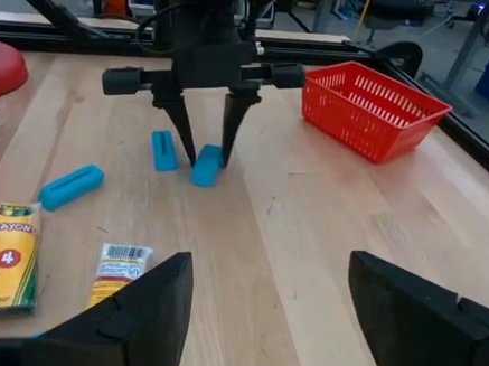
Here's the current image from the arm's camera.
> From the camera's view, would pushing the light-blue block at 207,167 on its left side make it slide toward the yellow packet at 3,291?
No.
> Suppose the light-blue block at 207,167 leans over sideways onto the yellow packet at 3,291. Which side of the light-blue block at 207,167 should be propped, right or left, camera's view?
Left.
